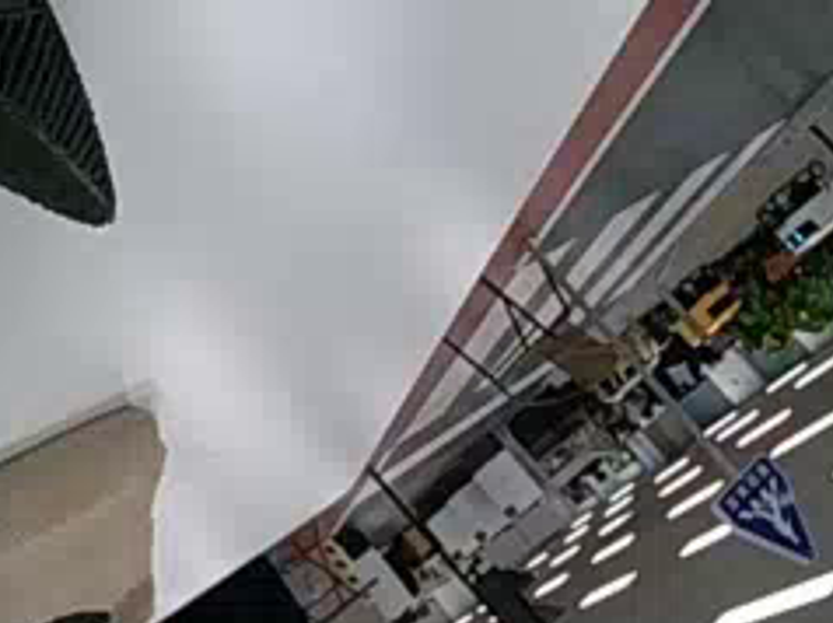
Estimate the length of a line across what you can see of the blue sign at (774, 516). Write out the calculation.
Physical size ≈ 46.5 cm
Edge pixels: (738, 481), (815, 557)
Size in pixels = √((815 - 738)² + (557 - 481)²) = 108 px
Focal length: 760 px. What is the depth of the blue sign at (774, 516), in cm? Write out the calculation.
Distance = focal length · physical size / size in pixels = 760 · 46.5 / 108 = 327.2 cm
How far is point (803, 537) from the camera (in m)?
3.421
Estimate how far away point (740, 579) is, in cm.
605.4
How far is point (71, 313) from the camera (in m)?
0.329
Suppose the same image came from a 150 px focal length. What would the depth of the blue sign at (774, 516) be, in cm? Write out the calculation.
Distance = focal length · physical size / size in pixels = 150 · 46.5 / 108 = 64.6 cm
